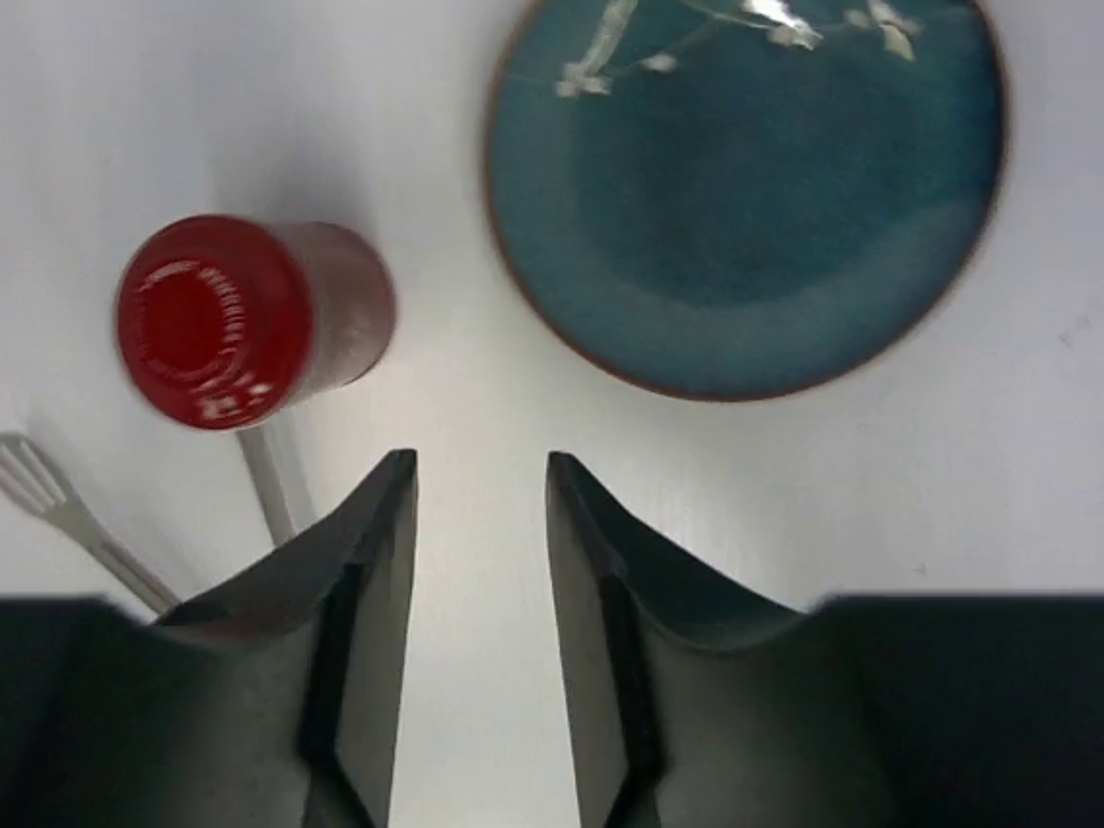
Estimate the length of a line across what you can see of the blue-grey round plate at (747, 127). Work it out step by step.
True size ≈ 21.0 cm
Edge pixels: (488, 147), (1003, 147)
Size in pixels = 1003 - 488 = 515 px
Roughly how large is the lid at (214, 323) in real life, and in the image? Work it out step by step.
True size ≈ 8.1 cm
Edge pixels: (214, 216), (214, 428)
Size in pixels = 428 - 216 = 212 px
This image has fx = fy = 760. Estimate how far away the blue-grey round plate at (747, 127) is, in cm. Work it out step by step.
Distance from the camera = focal length · true size / size in pixels = 760 · 21.0 / 515 = 31.0 cm
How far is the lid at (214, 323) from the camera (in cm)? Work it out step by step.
Distance from the camera = focal length · true size / size in pixels = 760 · 8.1 / 212 = 29.0 cm
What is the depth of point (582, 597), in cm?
8.5
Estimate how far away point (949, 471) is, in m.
0.350
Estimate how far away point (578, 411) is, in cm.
37.9
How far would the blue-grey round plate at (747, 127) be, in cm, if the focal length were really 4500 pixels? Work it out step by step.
Distance from the camera = focal length · true size / size in pixels = 4500 · 21.0 / 515 = 183.5 cm
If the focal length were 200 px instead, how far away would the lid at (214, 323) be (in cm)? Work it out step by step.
Distance from the camera = focal length · true size / size in pixels = 200 · 8.1 / 212 = 7.6 cm
